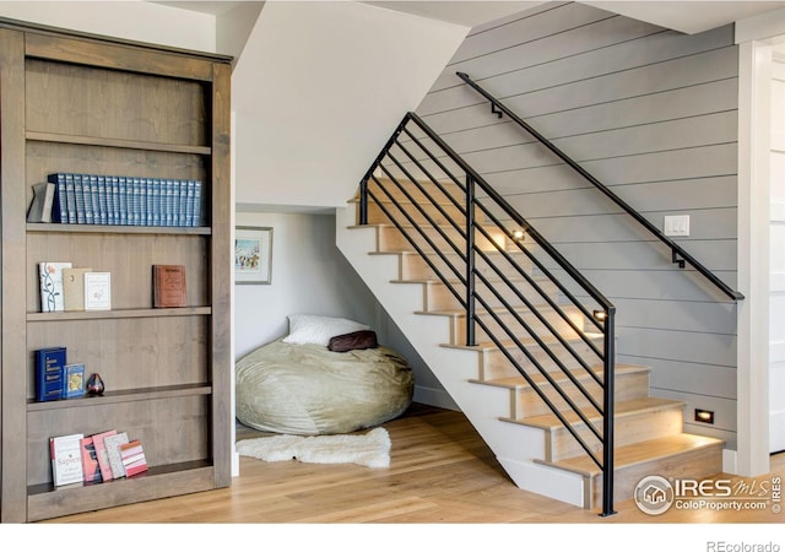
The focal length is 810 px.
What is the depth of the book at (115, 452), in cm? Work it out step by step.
Endpoints: (114, 433), (121, 478)
Actual size ≈ 20.7 cm
Size in pixels = √((121 - 114)² + (478 - 433)²) = 46 px
Depth = focal length · actual size / size in pixels = 810 · 20.7 / 46 = 364.5 cm
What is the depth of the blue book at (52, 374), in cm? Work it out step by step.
Endpoints: (49, 347), (49, 401)
Actual size ≈ 23.7 cm
Size in pixels = 401 - 347 = 54 px
Depth = focal length · actual size / size in pixels = 810 · 23.7 / 54 = 355.5 cm
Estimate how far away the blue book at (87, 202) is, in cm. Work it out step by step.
Endpoints: (85, 174), (89, 224)
Actual size ≈ 22.1 cm
Size in pixels = √((89 - 85)² + (224 - 174)²) = 50 px
Depth = focal length · actual size / size in pixels = 810 · 22.1 / 50 = 358.0 cm
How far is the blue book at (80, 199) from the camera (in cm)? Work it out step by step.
Endpoints: (77, 174), (81, 224)
Actual size ≈ 22.5 cm
Size in pixels = √((81 - 77)² + (224 - 174)²) = 50 px
Depth = focal length · actual size / size in pixels = 810 · 22.5 / 50 = 364.5 cm
